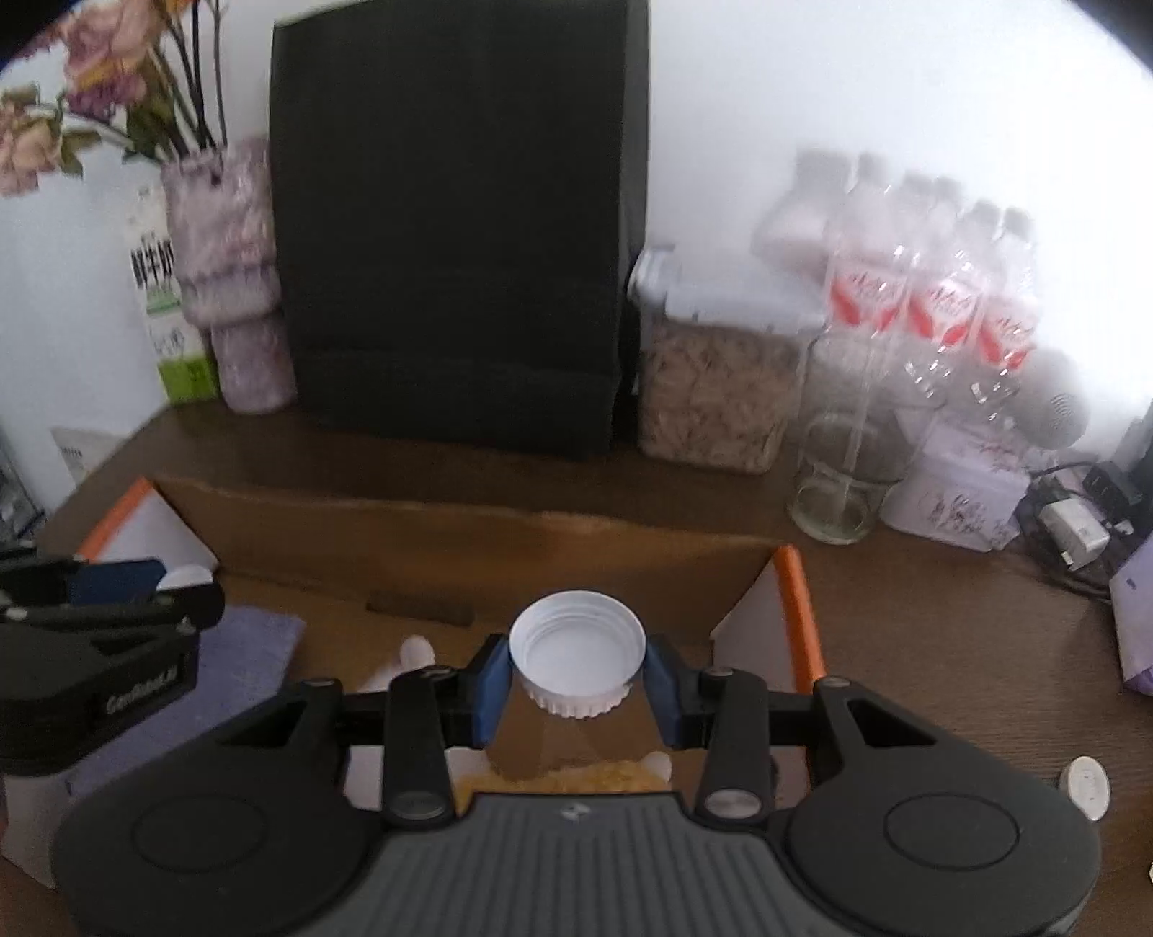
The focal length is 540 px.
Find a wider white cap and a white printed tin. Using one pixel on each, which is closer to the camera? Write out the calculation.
Wider white cap: at (576, 652), depth ≈ 12.9 cm
White printed tin: at (950, 491), depth ≈ 28.6 cm
Compare the depths: 12.9 < 28.6
Closer to the camera: wider white cap
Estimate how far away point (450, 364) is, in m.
0.34
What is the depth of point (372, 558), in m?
0.24
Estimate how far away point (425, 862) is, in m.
0.05
